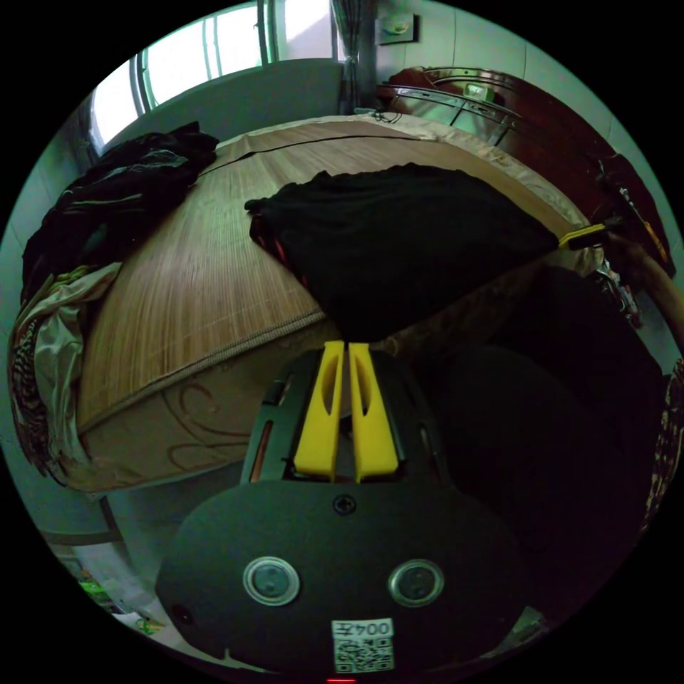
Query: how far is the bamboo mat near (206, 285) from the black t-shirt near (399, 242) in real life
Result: 27.5 cm
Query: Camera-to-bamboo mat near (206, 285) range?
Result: 23.8 cm
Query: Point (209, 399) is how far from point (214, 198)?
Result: 51.1 cm
